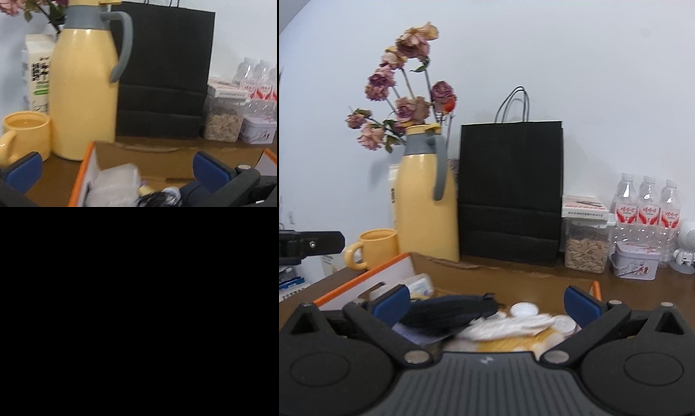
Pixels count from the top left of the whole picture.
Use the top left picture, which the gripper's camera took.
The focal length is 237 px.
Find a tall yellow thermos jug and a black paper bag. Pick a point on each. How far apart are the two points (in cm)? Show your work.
Tall yellow thermos jug: pixel (85, 80), depth ≈ 41.4 cm
Black paper bag: pixel (164, 71), depth ≈ 55.7 cm
Offset across the image ≈ 17.2 cm
Depth offset = 55.7 - 41.4 = 14.3 cm
Total distance = √(offset across the image² + depth offset²) = √(17.2² + 14.3²) = 22.4 cm
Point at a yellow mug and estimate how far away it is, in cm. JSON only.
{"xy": [27, 137], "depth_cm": 39.5}
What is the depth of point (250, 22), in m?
0.618
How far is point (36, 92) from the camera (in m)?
0.503
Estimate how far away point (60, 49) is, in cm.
41.6
